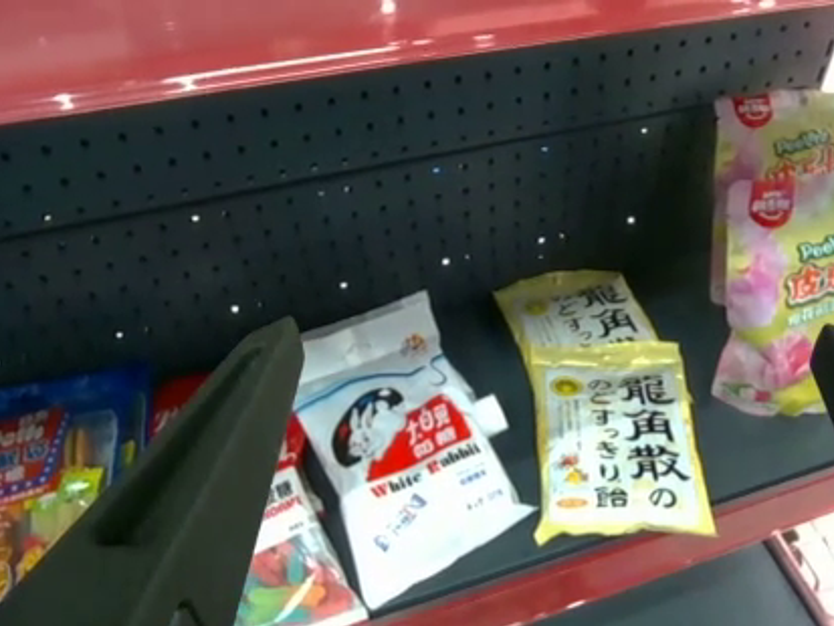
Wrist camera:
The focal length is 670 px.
Relative position in the image: is the yellow lozenge bag located at (622, 483) right or left of the white candy bag located at (384, 406)?
Right.
Given a maximum jaw aperture of 7.3 cm, is the yellow lozenge bag located at (622, 483) too wide to be grasped between the jaws?
Yes.
Does the white candy bag located at (384, 406) measure less than 19 cm in width?
Yes.
